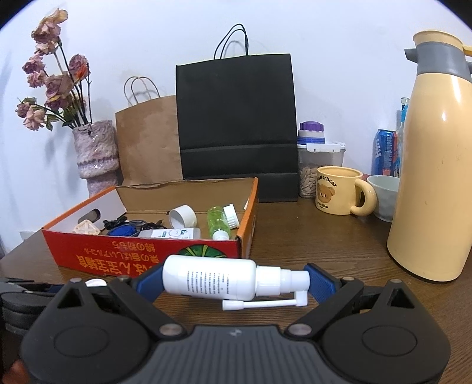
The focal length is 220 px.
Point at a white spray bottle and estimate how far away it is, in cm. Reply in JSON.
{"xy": [215, 279], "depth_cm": 12.1}
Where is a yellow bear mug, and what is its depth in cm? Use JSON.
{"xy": [339, 189], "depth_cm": 37.2}
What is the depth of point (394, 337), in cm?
4.3
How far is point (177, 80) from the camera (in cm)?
40.5
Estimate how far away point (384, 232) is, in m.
0.31
